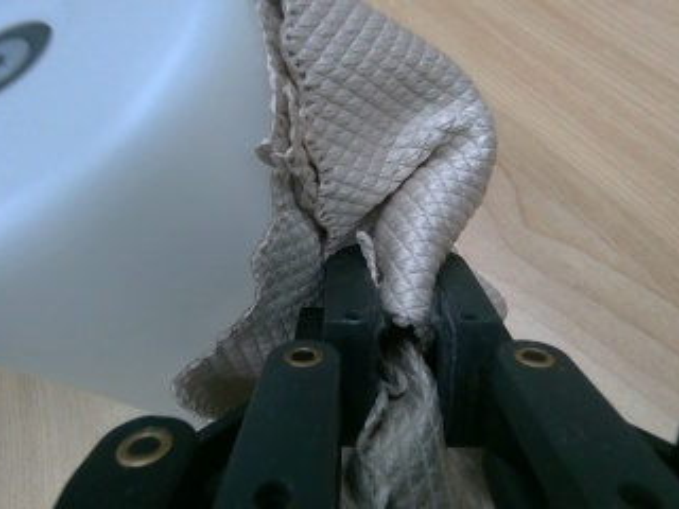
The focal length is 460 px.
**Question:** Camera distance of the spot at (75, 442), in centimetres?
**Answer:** 17.2

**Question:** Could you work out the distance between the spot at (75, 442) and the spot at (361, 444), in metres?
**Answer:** 0.141

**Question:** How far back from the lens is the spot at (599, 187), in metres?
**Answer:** 0.163

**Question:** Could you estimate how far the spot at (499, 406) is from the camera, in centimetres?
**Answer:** 6.9

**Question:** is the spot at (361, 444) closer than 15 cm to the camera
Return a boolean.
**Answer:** True

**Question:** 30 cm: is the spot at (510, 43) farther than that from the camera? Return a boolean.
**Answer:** False

